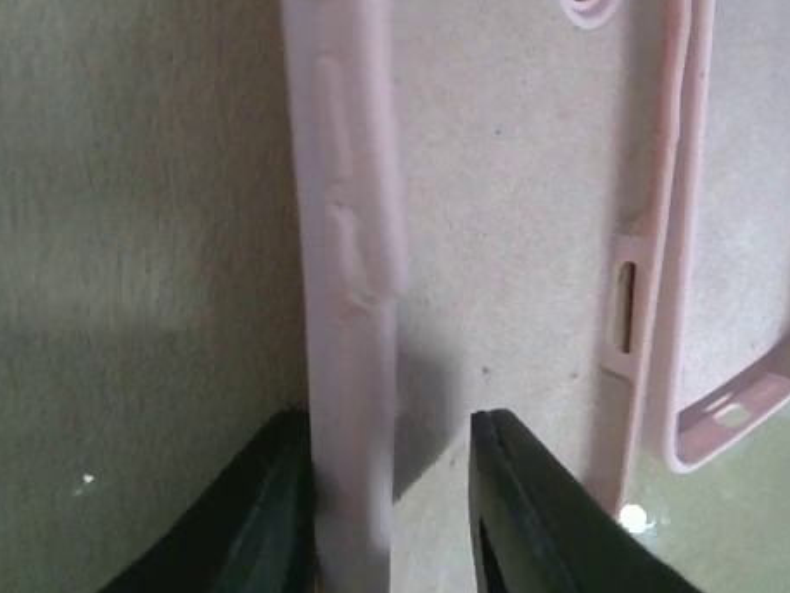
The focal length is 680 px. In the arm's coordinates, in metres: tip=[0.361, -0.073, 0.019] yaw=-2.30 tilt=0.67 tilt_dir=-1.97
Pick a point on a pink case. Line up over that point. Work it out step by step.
Pink case: at (785, 23)
Going straight down, the gripper lands at: (358, 421)
Offset right in the picture ≈ 0.113 m
Offset up in the picture ≈ 0.058 m
Picture right, in the arm's axes = (cos(yaw), sin(yaw)) = (cos(-2.30), sin(-2.30)) = (-0.666, -0.746)
Picture up, in the arm's axes = (-sin(yaw), cos(yaw)) = (0.746, -0.666)
Move = offset right · picture right + offset up · picture up = 0.113 · (-0.666, -0.746) + 0.058 · (0.746, -0.666) = (-0.032, -0.123) m
New position = tip + move = (0.361, -0.073) + (-0.032, -0.123) = (0.329, -0.196) m
Length of the move = √((-0.032)² + (-0.123)²) = 0.127 m
Lined up before moving (within 0.02 m)? 0.127 ≥ 0.02, so no
